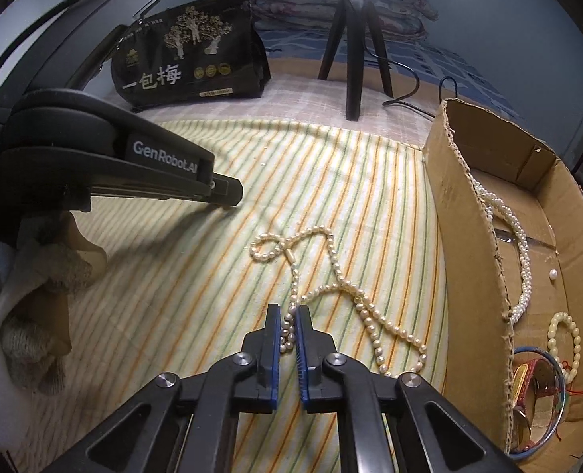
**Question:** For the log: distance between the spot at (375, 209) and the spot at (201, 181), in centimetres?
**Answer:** 11.9 cm.

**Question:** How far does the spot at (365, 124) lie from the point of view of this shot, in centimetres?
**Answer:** 23.6 cm.

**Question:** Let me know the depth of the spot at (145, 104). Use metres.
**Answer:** 0.291 m.

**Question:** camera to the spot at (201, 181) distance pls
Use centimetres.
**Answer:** 8.9 cm.

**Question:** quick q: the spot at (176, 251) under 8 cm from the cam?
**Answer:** Nope.

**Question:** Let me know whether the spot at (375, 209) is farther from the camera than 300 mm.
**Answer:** Nope.

